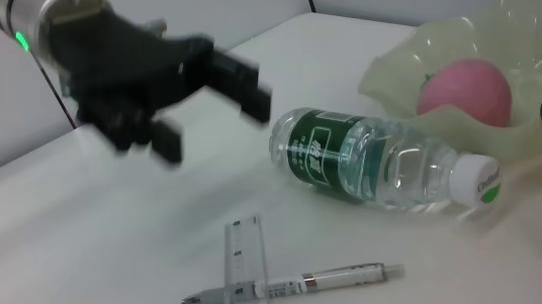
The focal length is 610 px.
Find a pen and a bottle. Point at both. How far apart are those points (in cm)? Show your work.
Pen: at (363, 273), depth ~ 38.3 cm
Bottle: at (376, 161), depth ~ 41.7 cm
Difference in the image plane ~ 7.1 cm
Depth difference = 41.7 - 38.3 = 3.4 cm
Total distance = sqrt(difference in the image plane**2 + depth difference**2) = sqrt(7.1**2 + 3.4**2) = 7.9 cm
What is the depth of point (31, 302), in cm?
50.9
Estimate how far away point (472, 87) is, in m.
0.44
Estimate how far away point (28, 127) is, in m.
0.84
